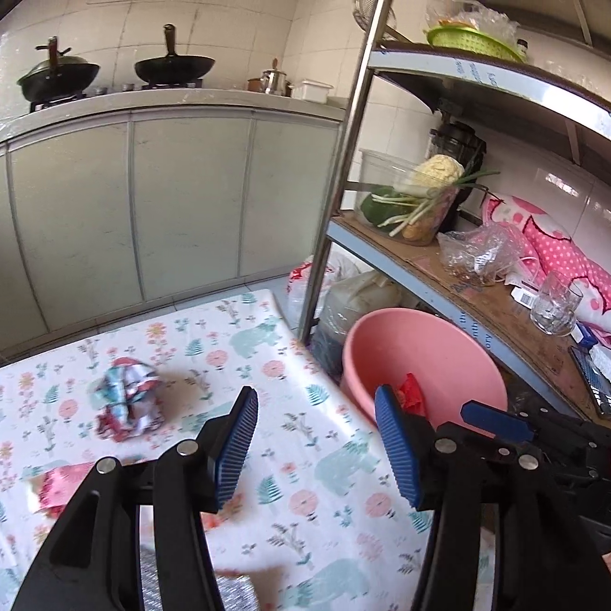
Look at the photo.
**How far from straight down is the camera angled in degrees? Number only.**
53

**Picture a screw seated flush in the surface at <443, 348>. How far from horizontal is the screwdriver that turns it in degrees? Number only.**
5

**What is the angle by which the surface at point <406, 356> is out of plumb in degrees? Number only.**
9

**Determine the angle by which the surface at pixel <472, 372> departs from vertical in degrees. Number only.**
5

